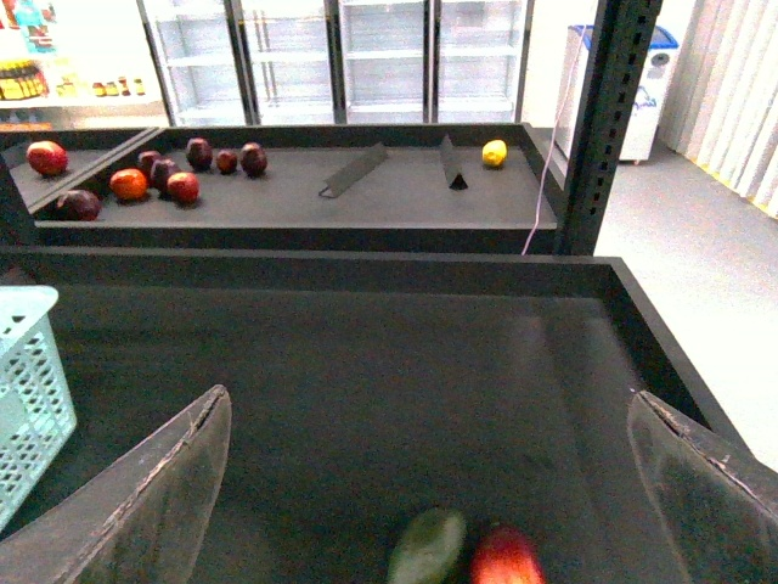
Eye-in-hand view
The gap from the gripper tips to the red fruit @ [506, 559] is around 388 mm.
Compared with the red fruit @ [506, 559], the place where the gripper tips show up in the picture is higher.
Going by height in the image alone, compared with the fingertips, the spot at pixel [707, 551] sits lower.
